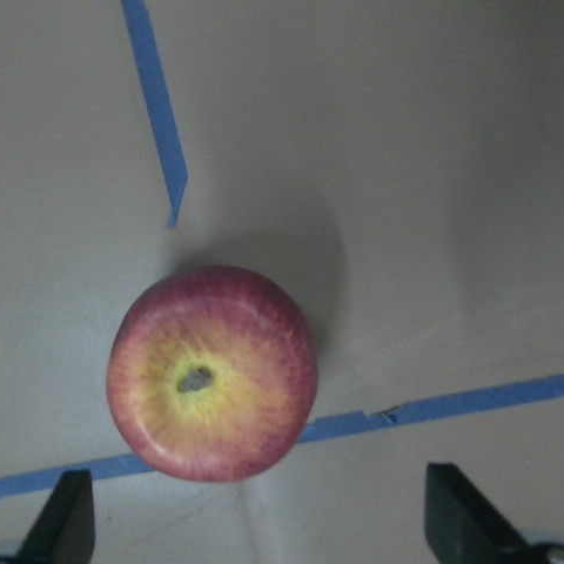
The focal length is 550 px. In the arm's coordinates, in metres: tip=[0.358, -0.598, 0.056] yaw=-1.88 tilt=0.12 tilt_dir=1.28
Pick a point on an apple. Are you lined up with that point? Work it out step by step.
Apple: at (210, 381)
Going straight down, the gripper lands at: (256, 465)
Gap right in the image ≈ -0.013 m
Gap up in the image ≈ 0.027 m
Image right, in the arm's axes = (cos(yaw), sin(yaw)) = (cos(-1.88), sin(-1.88)) = (-0.304, -0.953)
Image up, in the arm's axes = (-sin(yaw), cos(yaw)) = (0.953, -0.304)
Move = gap right × image right + gap up × image up = -0.013 × (-0.304, -0.953) + 0.027 × (0.953, -0.304) = (0.030, 0.004) m
Goal = tip + move = (0.358, -0.598) + (0.030, 0.004) = (0.388, -0.594) m
Distance to move = √(0.030² + 0.004²) = 0.030 m
Lined up (within 0.02 m)? 0.030 ≥ 0.02, so no
